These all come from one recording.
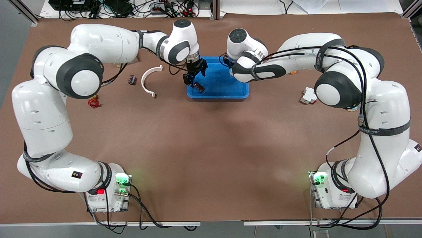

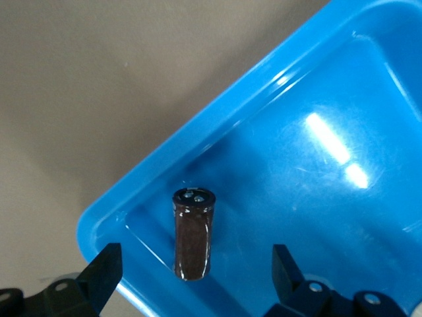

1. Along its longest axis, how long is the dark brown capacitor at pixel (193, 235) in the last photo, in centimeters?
6.5
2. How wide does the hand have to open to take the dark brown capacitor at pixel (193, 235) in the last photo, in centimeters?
2.3
